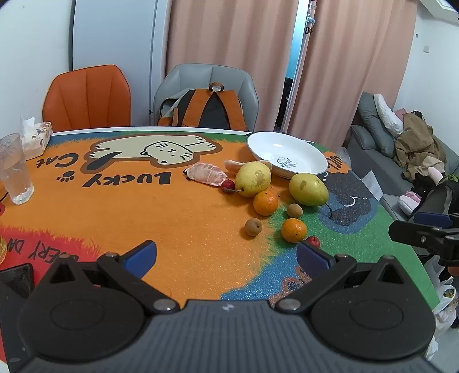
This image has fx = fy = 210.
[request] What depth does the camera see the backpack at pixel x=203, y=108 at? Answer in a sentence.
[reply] In camera coordinates, the backpack at pixel x=203, y=108 has a depth of 81.8 centimeters.
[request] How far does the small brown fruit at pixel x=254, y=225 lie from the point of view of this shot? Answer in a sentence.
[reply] The camera sees the small brown fruit at pixel x=254, y=225 at a depth of 31.2 centimeters.
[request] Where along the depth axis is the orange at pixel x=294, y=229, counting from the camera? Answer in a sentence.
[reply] From the lens, the orange at pixel x=294, y=229 is about 30.7 centimeters away.
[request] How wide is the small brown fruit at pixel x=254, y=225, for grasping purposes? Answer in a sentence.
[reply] The estimated width of the small brown fruit at pixel x=254, y=225 is 2.8 centimeters.
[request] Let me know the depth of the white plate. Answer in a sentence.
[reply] The camera's distance to the white plate comes out to 54.8 centimeters.
